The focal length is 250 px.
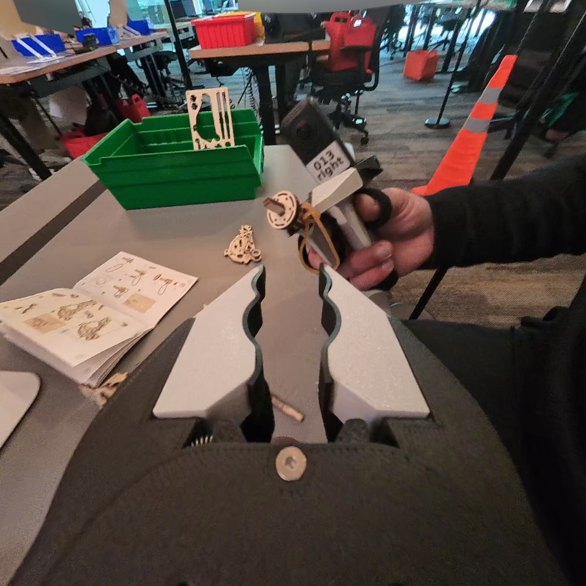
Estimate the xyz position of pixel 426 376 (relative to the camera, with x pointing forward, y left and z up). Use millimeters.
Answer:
(71, -39, -24)

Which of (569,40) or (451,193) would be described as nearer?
(451,193)

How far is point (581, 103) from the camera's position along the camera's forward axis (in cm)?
175.7

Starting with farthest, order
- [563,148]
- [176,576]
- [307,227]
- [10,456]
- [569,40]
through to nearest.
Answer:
[563,148] > [569,40] > [10,456] > [307,227] > [176,576]

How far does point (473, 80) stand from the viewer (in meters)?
3.184

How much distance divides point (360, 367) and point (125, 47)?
3607 mm

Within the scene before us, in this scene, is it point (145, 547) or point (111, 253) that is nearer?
point (145, 547)

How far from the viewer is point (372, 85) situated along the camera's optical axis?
203.2 centimetres

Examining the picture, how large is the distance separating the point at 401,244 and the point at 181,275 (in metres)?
0.301

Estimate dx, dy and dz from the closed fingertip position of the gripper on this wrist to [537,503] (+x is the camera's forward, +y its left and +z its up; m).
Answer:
(0.041, -0.191, -0.181)

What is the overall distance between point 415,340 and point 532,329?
348 mm

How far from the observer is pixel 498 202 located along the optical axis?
27.0cm

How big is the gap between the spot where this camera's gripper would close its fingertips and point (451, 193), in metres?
0.241

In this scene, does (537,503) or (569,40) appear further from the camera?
(569,40)

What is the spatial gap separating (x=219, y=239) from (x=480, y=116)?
161.2cm

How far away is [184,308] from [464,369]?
0.349m

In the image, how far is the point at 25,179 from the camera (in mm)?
2181

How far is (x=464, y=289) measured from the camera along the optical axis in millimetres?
1172

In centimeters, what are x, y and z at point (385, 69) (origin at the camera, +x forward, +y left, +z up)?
(412.8, -155.5, 374.8)

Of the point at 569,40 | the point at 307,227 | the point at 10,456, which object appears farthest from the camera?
the point at 569,40

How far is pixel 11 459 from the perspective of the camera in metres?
0.226

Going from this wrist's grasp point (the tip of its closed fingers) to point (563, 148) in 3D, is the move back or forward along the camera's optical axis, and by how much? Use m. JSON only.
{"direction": "forward", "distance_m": 1.939}

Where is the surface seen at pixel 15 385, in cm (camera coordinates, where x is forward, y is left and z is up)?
(26.8, 30.3, -10.0)

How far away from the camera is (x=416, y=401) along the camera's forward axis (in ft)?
0.212

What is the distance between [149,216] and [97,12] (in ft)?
26.172

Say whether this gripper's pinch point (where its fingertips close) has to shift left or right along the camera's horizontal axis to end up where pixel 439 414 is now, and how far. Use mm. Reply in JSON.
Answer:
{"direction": "right", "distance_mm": 37}

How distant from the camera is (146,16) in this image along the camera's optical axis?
4.495m
